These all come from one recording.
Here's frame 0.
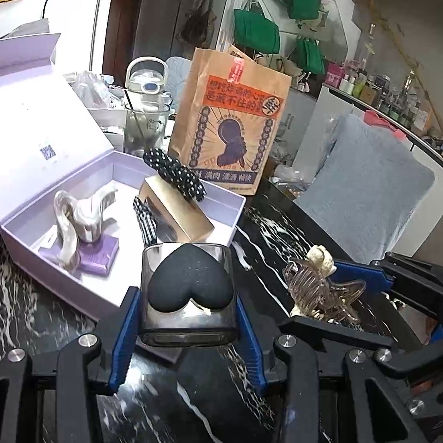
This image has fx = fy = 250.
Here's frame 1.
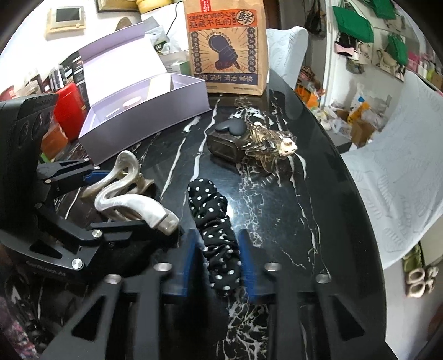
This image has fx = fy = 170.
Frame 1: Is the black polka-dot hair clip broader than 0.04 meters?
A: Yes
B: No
B
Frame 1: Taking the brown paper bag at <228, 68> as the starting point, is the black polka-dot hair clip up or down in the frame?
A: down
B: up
A
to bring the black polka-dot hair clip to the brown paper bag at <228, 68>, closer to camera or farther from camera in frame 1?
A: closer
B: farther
B
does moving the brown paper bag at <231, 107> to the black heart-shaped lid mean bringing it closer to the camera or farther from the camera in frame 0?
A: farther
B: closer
B
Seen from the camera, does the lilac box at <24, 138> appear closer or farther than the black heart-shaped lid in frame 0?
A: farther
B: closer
A
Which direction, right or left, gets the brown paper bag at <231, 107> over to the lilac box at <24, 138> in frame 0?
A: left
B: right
A
